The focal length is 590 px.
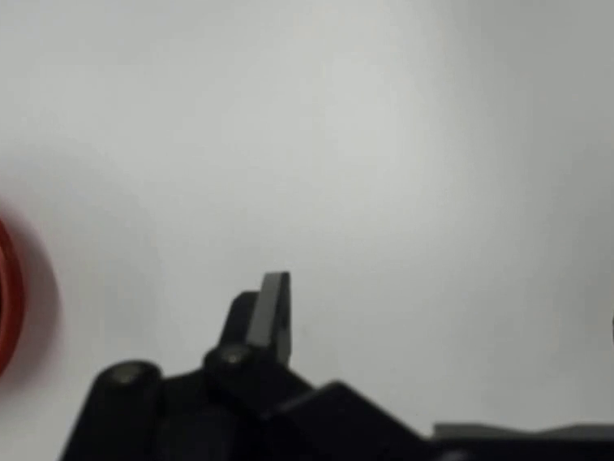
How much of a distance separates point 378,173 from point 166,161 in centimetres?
14.8

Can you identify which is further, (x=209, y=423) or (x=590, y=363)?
(x=590, y=363)

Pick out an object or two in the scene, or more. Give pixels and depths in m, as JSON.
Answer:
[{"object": "table", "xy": [379, 146], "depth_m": 0.399}]

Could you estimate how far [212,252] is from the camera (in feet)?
1.380

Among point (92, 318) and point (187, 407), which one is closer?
point (187, 407)

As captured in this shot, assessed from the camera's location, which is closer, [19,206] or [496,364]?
[496,364]

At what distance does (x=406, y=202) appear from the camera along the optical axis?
399 mm

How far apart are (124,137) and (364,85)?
171 mm

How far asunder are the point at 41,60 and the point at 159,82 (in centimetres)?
8.6

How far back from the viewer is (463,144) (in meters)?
0.391

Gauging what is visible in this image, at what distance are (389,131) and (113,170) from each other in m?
0.195

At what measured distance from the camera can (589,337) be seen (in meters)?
0.387

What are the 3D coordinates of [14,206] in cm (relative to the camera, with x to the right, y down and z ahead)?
(-20.9, -1.7, 44.0)

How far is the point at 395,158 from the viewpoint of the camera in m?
0.398

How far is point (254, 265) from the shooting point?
41.7 cm

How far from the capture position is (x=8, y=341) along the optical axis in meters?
0.385

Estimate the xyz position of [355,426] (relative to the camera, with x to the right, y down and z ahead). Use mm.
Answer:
(7, 30, 90)

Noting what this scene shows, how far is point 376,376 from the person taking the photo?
40.9 centimetres
